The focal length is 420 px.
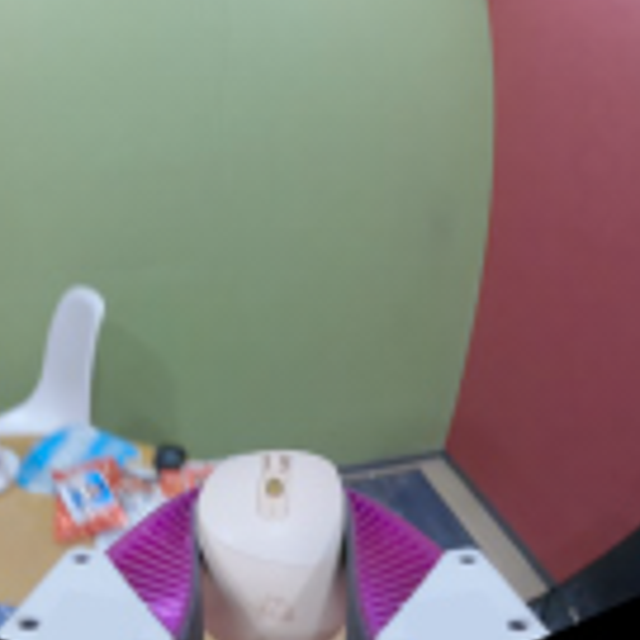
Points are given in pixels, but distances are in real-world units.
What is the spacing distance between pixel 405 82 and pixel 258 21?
485mm

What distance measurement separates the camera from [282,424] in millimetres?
1387

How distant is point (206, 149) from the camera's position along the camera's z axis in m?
1.033

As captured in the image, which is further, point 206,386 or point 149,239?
point 206,386

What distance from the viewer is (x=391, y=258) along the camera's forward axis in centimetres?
130.8

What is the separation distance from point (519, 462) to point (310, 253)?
0.983 metres

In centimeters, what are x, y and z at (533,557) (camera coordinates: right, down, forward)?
(75.7, 78.0, 109.4)

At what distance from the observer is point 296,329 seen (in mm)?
1286

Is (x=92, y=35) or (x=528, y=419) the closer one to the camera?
(x=92, y=35)

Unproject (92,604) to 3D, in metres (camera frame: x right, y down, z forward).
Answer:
(-0.050, 0.065, 0.067)

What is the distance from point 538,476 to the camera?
115.1 cm

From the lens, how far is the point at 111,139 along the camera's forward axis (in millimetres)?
939

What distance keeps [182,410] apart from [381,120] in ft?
3.611

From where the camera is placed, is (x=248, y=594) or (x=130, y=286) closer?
(x=248, y=594)

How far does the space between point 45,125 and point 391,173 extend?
1.027 m

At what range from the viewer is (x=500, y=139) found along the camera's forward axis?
1.265 metres

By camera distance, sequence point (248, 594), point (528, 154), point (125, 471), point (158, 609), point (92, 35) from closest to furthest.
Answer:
point (158, 609), point (248, 594), point (125, 471), point (92, 35), point (528, 154)

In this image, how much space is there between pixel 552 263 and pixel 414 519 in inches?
38.42

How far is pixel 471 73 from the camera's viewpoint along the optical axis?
1188 mm

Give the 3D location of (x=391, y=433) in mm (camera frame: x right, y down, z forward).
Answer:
(283, 435, 1556)

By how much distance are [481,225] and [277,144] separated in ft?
2.506

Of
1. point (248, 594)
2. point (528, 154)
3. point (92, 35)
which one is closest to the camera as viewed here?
point (248, 594)

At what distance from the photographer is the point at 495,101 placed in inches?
48.97
